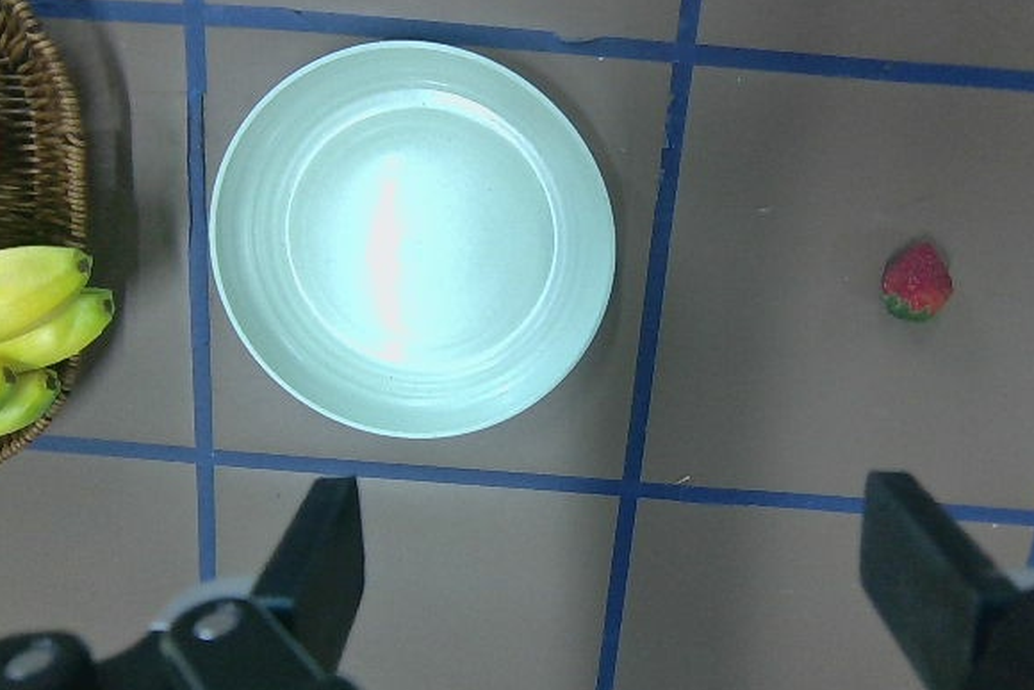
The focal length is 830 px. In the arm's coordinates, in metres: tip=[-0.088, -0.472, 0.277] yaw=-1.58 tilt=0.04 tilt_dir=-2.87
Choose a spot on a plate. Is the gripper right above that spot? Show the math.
Plate: at (412, 236)
Going straight down, the gripper lands at: (579, 235)
Gap right in the picture ≈ -0.084 m
Gap up in the picture ≈ 0.000 m
Picture right, in the arm's axes = (cos(yaw), sin(yaw)) = (cos(-1.58), sin(-1.58)) = (-0.009, -1.000)
Picture up, in the arm's axes = (-sin(yaw), cos(yaw)) = (1.000, -0.009)
Move = gap right × picture right + gap up × picture up = -0.084 × (-0.009, -1.000) + 0.000 × (1.000, -0.009) = (0.001, 0.084) m
Target = tip + move = (-0.088, -0.472) + (0.001, 0.084) = (-0.087, -0.388) m
Distance to move = √(0.001² + 0.084²) = 0.084 m
Lined up (within 0.02 m)? 0.084 ≥ 0.02, so no
